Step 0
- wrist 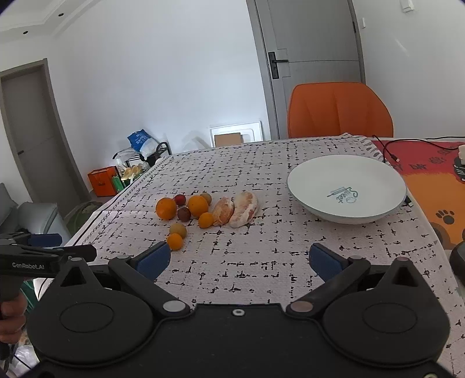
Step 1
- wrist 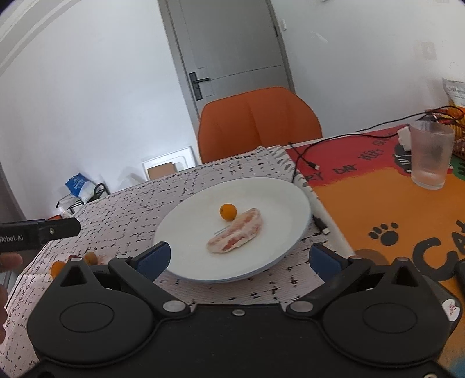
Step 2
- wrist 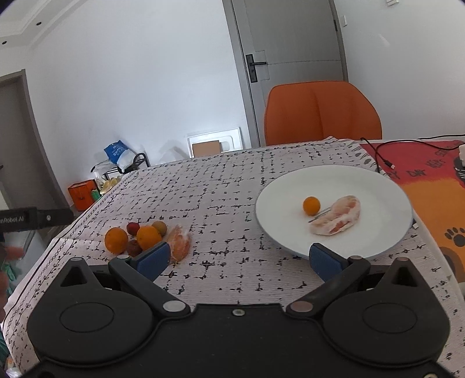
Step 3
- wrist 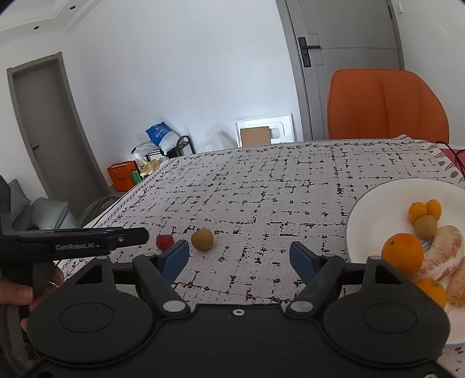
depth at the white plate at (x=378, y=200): 0.20 m
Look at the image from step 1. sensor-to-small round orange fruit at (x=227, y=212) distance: 0.31 m
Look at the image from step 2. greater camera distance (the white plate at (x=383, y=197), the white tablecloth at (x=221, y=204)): The white tablecloth
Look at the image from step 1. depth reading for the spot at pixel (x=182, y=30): 1.32 m
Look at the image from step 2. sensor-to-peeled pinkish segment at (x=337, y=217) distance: 0.25 m
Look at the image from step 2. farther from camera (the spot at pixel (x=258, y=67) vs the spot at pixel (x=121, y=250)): The spot at pixel (x=258, y=67)
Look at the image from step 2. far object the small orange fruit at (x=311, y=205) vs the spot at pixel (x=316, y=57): The spot at pixel (x=316, y=57)
